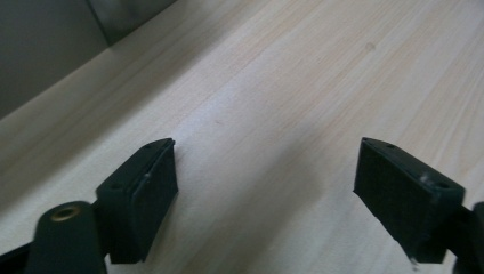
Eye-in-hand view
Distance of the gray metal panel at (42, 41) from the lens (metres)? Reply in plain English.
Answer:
The photo places the gray metal panel at (42, 41) at a depth of 0.085 m.
